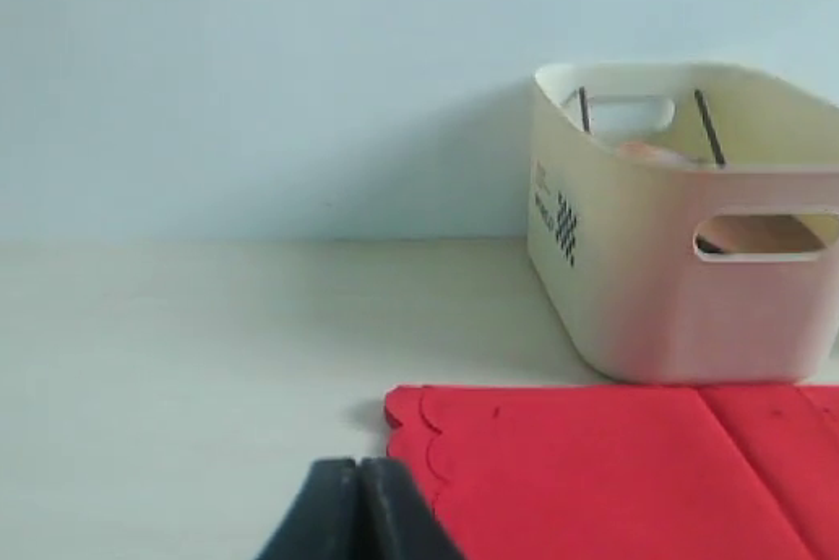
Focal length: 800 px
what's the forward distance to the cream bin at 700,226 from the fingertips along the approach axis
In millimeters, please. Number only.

317

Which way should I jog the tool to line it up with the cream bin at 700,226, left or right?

right

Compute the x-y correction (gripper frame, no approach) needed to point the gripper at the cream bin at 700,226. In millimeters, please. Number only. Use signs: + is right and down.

182, 41

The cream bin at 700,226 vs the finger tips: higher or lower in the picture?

higher

